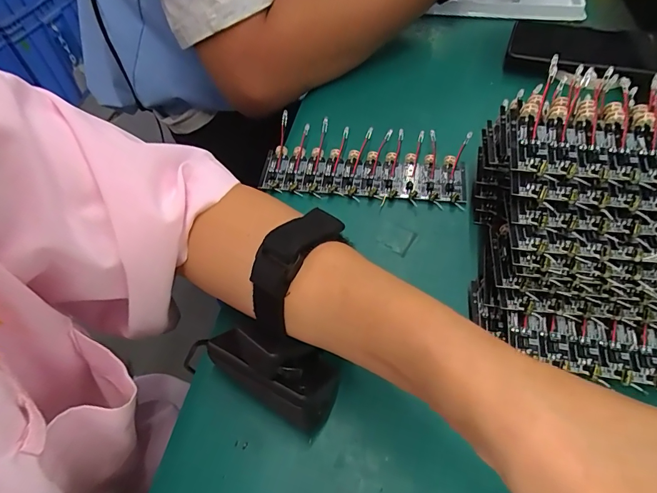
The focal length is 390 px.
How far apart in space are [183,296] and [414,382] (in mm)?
877

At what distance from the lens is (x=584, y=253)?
0.204 meters

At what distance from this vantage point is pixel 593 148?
0.699ft

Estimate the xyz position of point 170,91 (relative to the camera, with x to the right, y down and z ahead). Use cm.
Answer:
(-21.9, -21.5, 55.3)

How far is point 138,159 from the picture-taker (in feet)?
0.687

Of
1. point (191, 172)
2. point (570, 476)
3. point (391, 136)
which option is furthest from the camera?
point (391, 136)

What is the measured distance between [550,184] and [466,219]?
0.284 feet

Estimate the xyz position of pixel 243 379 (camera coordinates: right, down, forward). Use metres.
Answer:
(-0.045, 0.070, 0.209)

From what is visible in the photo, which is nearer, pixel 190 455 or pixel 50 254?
pixel 50 254

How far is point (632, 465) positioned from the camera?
0.310 feet

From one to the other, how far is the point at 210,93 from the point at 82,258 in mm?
414

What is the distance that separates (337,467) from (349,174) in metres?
0.211

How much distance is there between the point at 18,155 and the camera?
0.531 feet

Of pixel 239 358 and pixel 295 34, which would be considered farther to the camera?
pixel 295 34

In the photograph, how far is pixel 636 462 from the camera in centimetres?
9.5

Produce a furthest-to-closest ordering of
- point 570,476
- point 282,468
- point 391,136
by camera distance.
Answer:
point 391,136 → point 282,468 → point 570,476

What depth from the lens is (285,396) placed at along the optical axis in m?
0.189

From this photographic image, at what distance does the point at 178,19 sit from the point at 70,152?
0.224 meters

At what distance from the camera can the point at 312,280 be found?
177mm

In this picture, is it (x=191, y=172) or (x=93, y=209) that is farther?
(x=191, y=172)

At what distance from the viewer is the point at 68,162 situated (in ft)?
0.609

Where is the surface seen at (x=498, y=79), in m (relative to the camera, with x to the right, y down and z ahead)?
(0.220, -0.215, 0.500)

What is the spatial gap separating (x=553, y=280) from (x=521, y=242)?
0.029 m
